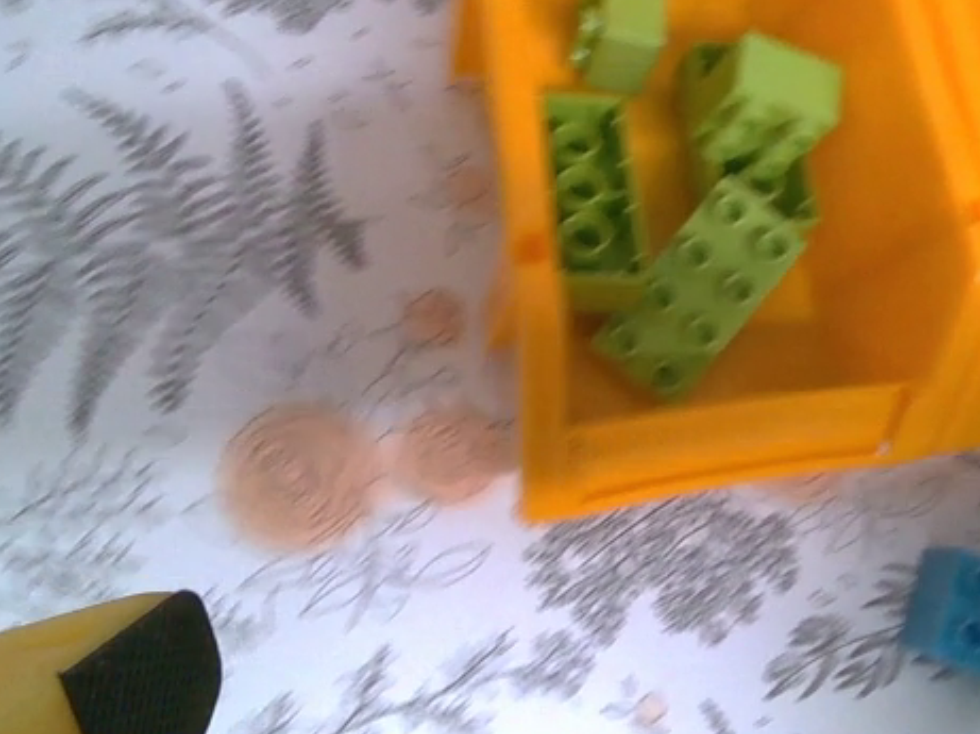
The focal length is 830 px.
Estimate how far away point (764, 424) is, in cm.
21.7
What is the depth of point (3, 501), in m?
0.207
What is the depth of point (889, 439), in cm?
22.8
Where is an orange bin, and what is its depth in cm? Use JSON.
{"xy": [976, 292], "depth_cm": 20.2}
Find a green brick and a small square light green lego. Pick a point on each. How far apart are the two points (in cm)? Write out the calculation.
Green brick: at (602, 237), depth ≈ 23.1 cm
Small square light green lego: at (621, 3), depth ≈ 25.0 cm
Offset across the image ≈ 7.3 cm
Depth offset = 25.0 - 23.1 = 1.9 cm
Straight-line distance = sqrt(offset across the image^2 + depth offset^2) = sqrt(7.3^2 + 1.9^2) = 7.5 cm
